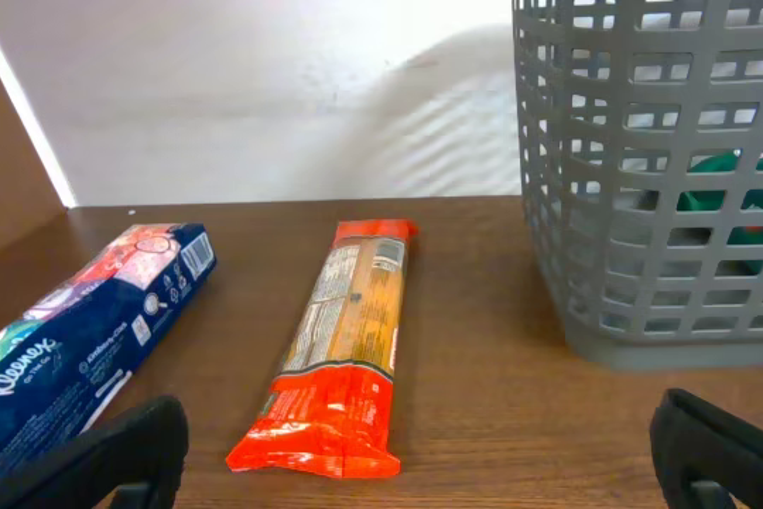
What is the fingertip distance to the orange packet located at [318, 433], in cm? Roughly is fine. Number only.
19

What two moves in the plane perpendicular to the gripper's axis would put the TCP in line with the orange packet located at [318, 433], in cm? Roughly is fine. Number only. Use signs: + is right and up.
(-6, -13)

